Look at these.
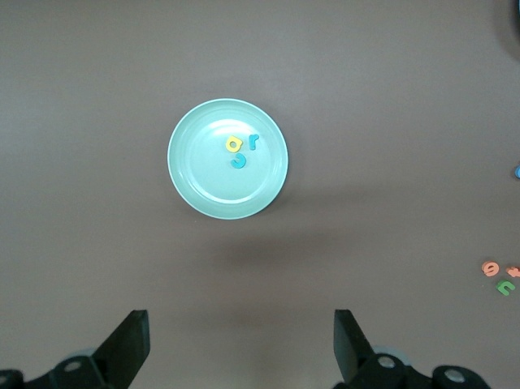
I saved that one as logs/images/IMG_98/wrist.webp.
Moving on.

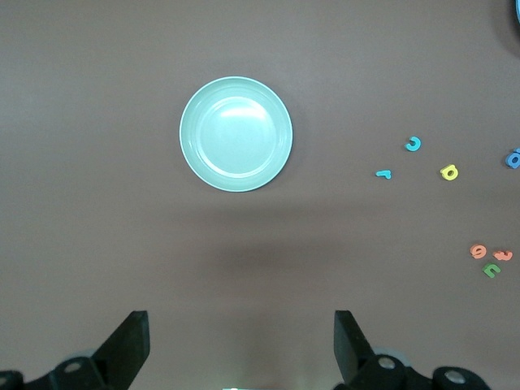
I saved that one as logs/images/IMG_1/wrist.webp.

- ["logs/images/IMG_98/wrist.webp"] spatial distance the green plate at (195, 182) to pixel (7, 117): 34cm
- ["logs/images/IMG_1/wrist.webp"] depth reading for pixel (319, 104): 56cm
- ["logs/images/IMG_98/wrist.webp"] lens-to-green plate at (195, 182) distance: 53cm
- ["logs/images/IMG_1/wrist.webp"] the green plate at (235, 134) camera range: 56cm
